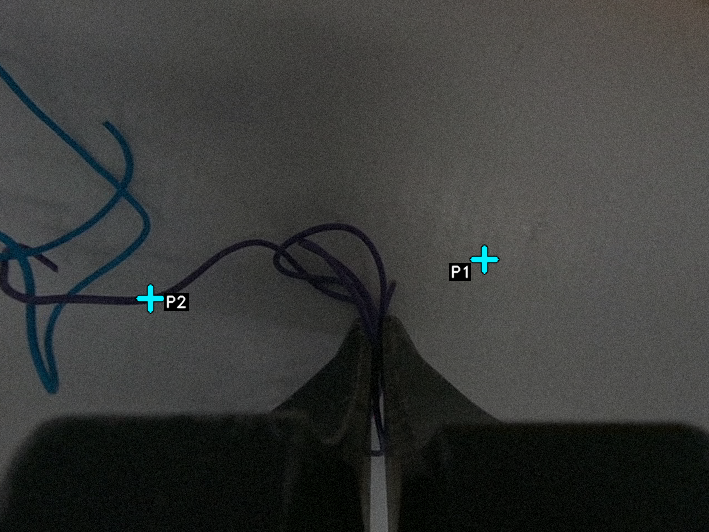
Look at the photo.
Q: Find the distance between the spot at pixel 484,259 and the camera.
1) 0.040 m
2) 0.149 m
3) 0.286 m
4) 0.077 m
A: 2
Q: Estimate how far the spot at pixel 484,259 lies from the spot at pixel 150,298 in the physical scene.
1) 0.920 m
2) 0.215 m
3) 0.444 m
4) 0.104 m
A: 4
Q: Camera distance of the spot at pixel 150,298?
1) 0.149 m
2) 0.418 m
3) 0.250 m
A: 1
